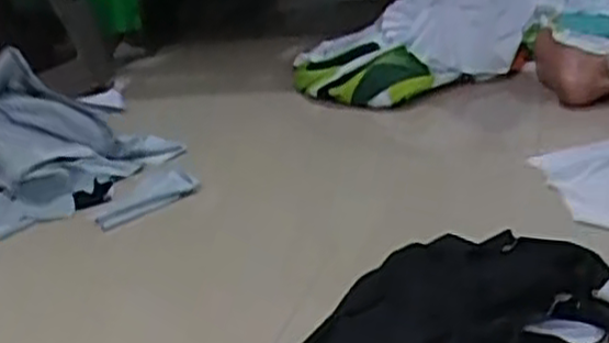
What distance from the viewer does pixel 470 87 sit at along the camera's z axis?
5.910ft

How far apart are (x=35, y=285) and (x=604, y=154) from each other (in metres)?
1.122

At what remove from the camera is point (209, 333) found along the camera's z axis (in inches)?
67.55

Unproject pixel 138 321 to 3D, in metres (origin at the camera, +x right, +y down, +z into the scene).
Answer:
(-0.355, 0.321, 1.698)

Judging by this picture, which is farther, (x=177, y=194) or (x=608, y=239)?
(x=177, y=194)

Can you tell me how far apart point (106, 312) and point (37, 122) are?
19.23 inches

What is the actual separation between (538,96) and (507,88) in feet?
0.407

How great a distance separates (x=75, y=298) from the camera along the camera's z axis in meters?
1.649

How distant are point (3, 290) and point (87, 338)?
0.205 metres

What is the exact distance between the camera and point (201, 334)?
67.09 inches

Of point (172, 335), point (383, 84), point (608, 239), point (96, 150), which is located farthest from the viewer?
point (383, 84)

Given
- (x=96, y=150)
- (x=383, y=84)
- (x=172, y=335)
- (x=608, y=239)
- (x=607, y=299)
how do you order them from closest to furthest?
(x=607, y=299) < (x=608, y=239) < (x=96, y=150) < (x=172, y=335) < (x=383, y=84)

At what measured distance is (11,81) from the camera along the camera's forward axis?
1.312m

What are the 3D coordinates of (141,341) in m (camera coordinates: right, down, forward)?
(-0.357, 0.371, 1.732)

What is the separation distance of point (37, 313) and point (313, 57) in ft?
2.950

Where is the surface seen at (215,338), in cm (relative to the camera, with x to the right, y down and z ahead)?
(-19.4, 36.3, 173.3)

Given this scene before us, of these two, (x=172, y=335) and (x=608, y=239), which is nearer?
(x=608, y=239)

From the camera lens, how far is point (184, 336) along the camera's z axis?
172.2cm

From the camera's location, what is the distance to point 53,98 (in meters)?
1.364

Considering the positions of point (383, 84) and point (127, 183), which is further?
point (383, 84)

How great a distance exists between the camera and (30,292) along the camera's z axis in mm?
1642

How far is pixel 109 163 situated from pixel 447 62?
722mm

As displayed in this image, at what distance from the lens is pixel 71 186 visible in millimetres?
1396
